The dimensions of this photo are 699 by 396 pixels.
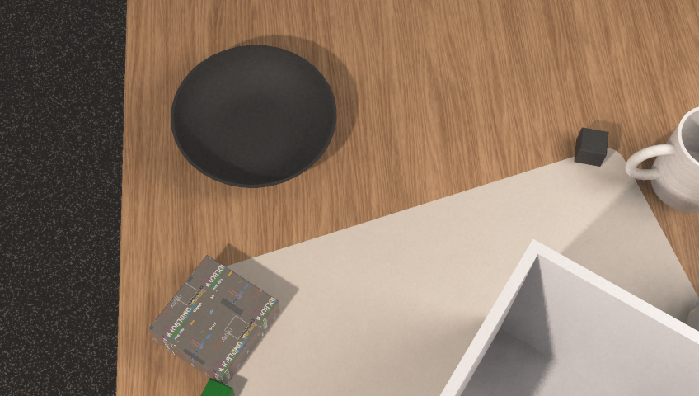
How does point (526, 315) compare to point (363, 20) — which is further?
point (363, 20)

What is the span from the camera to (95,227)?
183.9cm

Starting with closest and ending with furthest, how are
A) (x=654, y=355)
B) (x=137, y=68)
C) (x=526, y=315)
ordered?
(x=654, y=355) < (x=526, y=315) < (x=137, y=68)

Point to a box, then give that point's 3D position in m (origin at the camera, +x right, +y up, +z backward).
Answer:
[214, 320], at (-0.114, -0.103, -0.842)

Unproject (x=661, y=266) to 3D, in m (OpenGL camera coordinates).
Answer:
(0.284, -0.063, -0.909)

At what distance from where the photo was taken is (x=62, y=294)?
1.779 meters

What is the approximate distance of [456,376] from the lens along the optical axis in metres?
0.684

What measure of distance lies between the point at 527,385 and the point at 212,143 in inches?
14.37

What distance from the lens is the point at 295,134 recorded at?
3.131 feet

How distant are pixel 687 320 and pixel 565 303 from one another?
184 millimetres

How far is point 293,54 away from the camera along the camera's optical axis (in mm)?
957

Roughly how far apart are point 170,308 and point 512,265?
30.7cm

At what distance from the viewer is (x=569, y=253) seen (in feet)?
2.993

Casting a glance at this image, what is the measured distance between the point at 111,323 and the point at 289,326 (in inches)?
37.94

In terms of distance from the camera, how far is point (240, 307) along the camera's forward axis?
0.848 metres

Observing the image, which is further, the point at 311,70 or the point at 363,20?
the point at 363,20

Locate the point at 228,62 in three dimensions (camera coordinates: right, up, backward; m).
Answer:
(-0.116, 0.131, -0.963)

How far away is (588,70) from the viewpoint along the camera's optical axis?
100.1 centimetres

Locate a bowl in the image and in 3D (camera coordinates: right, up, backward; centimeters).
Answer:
(253, 116), at (-9.2, 7.8, -96.1)
